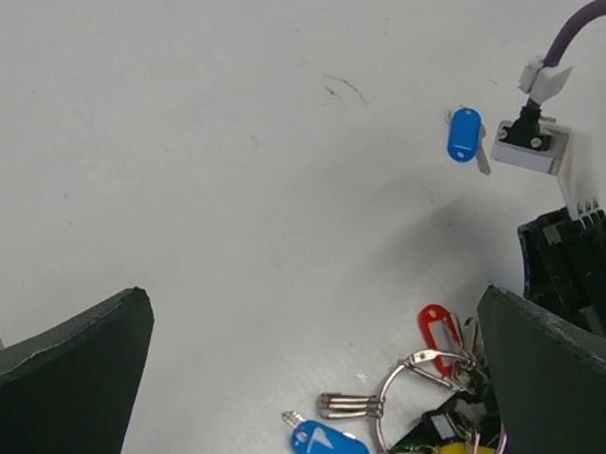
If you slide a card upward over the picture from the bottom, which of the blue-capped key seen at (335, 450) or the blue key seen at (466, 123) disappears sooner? the blue-capped key
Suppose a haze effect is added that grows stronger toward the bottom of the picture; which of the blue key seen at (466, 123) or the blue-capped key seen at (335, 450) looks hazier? the blue-capped key
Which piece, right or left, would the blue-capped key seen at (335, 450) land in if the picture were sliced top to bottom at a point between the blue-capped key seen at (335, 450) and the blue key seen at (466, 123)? left
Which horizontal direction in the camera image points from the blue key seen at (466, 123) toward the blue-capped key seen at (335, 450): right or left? left
